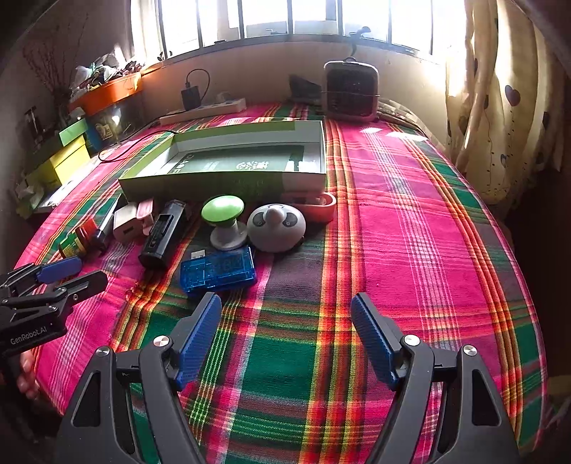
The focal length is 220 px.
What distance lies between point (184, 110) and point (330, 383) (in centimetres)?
69.2

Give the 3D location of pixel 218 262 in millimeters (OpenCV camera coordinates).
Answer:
(-46, 21, 145)

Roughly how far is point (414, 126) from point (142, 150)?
614 mm

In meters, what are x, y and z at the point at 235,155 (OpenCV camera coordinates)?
(-0.069, -0.107, 0.290)

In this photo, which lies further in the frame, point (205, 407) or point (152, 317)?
point (152, 317)

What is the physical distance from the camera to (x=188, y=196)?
0.702ft

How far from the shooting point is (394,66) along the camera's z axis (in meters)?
0.432

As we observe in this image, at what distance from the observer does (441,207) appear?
0.652 ft

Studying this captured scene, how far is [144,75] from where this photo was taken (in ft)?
1.662

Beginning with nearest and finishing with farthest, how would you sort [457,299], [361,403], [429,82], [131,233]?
[361,403] < [457,299] < [131,233] < [429,82]

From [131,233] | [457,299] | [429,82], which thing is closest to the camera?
[457,299]

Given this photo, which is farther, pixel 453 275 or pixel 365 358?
pixel 453 275

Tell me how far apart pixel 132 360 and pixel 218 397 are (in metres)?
0.059

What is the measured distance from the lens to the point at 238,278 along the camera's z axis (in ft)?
0.458

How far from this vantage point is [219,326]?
12.4 centimetres

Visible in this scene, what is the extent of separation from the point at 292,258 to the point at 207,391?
10.9cm

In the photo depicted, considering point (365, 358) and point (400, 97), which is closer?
point (365, 358)

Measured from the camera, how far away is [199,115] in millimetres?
512

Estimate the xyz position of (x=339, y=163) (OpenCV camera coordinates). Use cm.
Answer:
(6.8, -8.6, 26.2)

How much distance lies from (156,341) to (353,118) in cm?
47.4

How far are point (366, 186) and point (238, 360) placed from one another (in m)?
0.203

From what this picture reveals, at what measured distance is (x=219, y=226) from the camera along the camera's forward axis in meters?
0.167

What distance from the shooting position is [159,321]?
0.125 meters
